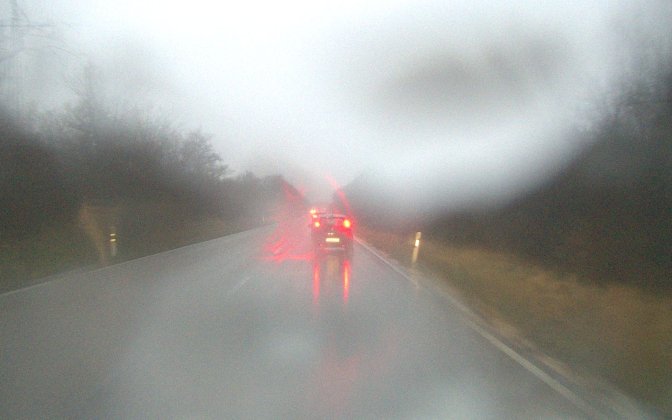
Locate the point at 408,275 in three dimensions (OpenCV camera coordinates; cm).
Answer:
(222, 193, 1881)

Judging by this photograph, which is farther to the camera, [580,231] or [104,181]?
[104,181]

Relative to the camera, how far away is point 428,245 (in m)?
18.8

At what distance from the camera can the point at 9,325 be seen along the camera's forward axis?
26.1 ft

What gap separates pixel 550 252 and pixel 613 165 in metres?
4.28

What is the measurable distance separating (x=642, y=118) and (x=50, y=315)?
45.1ft

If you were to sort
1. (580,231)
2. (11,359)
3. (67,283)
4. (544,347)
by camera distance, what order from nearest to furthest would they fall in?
(11,359) < (544,347) < (67,283) < (580,231)

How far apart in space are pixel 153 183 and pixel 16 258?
17475mm

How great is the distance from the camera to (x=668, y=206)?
12.6m

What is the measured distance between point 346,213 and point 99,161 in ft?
43.5

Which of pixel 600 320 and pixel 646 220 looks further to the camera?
pixel 646 220

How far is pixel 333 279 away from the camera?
22.9 metres

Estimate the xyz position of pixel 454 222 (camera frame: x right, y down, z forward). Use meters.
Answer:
(6.13, 0.63, 31.57)

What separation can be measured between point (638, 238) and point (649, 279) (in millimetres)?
898

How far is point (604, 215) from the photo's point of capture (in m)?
15.2

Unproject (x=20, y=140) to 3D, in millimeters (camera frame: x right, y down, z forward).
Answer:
(-10540, -2212, 20445)

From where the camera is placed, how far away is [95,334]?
7.34m

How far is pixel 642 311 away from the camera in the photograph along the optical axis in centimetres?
971

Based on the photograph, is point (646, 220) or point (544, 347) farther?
point (646, 220)

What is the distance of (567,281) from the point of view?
13618 mm

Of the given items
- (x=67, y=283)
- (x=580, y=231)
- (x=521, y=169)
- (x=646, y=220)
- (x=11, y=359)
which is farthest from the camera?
(x=521, y=169)

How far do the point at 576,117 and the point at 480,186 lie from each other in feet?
35.9

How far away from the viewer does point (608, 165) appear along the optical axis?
16963 mm
